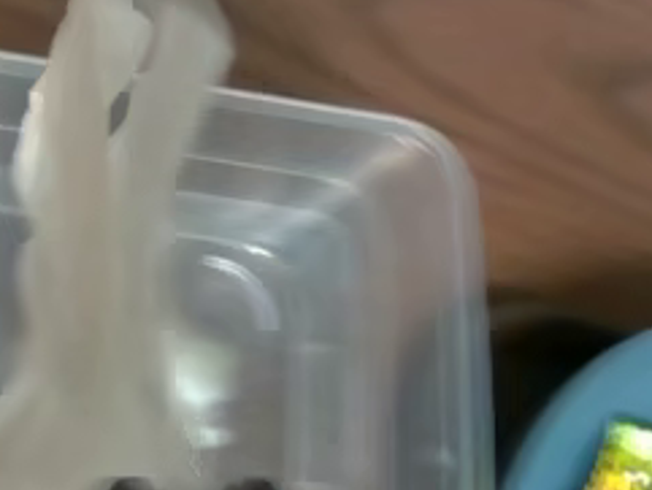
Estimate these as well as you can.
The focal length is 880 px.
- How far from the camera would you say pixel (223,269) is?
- I'd estimate 30.3 cm.
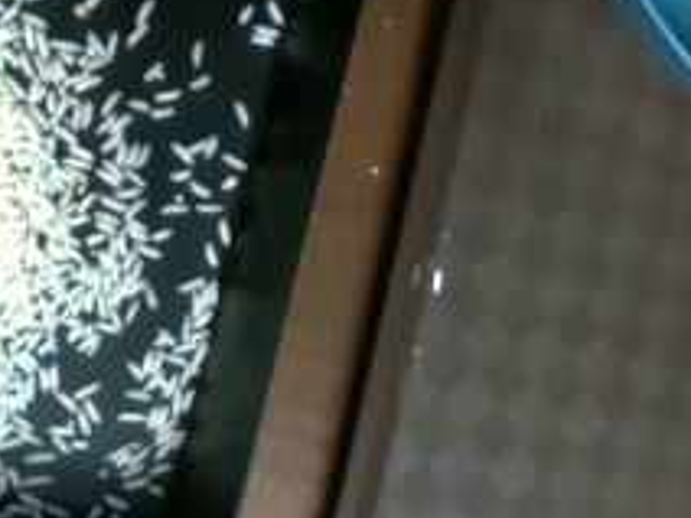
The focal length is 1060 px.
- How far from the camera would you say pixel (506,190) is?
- I'd estimate 28.8 cm.
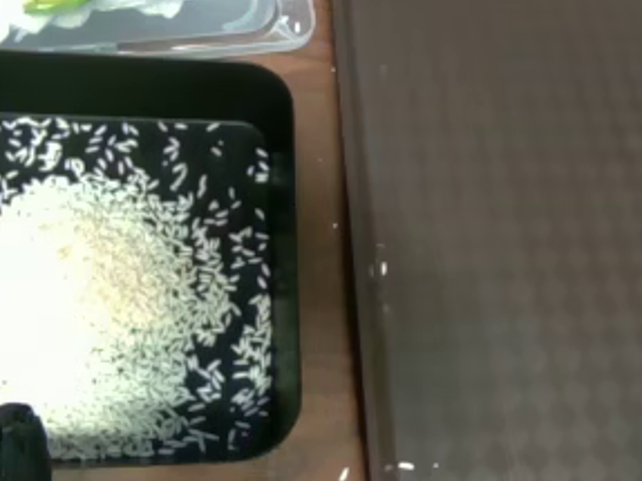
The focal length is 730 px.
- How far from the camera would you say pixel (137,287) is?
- I'd estimate 34.3 cm.
